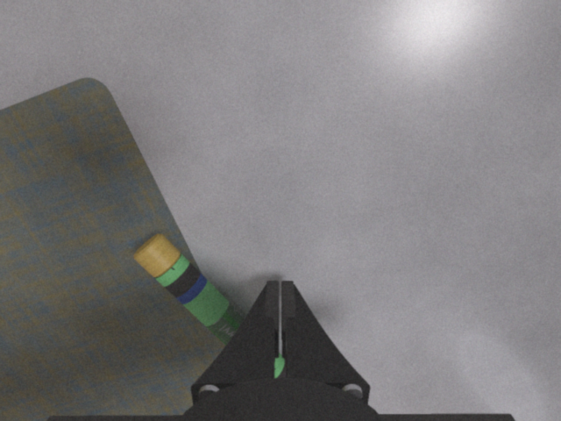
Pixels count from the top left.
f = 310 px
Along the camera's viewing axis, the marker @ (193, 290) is 0.14 meters out.
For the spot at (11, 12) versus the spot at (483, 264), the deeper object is the spot at (483, 264).
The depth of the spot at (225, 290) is 0.15 meters.
